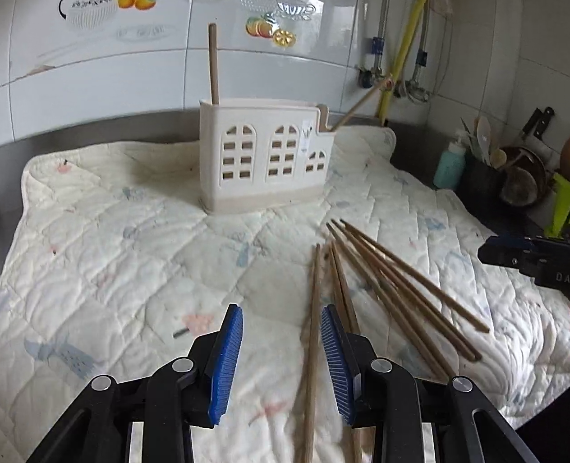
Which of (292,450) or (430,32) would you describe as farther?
(430,32)

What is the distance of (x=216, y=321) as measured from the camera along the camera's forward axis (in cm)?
21.7

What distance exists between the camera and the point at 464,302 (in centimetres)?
26.7

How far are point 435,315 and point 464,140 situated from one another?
517mm

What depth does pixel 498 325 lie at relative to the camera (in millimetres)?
238

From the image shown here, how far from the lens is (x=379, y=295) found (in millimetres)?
264

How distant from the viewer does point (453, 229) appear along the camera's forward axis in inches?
16.16

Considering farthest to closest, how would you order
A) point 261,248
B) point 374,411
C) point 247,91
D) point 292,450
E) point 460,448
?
point 247,91
point 261,248
point 292,450
point 374,411
point 460,448

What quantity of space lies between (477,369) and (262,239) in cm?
27.3

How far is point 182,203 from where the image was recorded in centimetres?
37.1

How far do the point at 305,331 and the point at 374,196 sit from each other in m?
0.326

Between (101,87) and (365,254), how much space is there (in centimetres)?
47.5

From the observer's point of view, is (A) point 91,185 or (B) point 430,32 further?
(B) point 430,32

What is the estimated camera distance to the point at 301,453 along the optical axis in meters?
0.134

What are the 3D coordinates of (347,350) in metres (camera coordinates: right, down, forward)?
(0.020, 0.038, 0.083)

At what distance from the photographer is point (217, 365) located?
75 millimetres

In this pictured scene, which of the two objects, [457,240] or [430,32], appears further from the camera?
[430,32]

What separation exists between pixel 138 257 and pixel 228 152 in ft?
0.528

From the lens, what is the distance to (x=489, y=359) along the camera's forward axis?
0.198 m

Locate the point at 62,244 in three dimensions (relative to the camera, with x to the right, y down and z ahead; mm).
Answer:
(-272, 13, 261)

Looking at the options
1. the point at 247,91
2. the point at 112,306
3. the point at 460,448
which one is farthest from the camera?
the point at 247,91

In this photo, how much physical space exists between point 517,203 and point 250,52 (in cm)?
73.0

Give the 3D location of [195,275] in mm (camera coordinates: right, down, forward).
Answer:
(-87, 42, 258)
